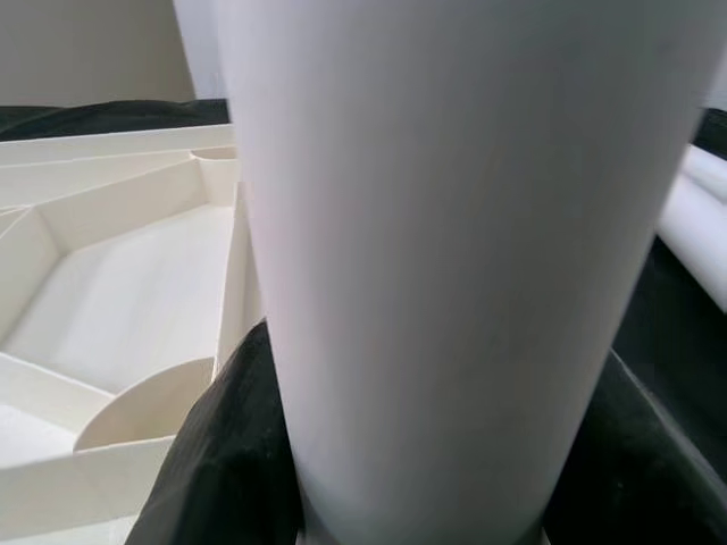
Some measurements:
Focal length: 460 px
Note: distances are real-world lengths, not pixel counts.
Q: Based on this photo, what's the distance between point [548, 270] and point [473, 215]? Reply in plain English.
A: Measured in 3D, the distance from point [548, 270] to point [473, 215] is 1.1 cm.
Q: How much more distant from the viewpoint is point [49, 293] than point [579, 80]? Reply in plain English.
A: The depth of point [49, 293] minus the depth of point [579, 80] comes out to 21.7 cm.
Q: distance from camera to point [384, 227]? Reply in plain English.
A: Point [384, 227] sits 4.5 cm from the camera.
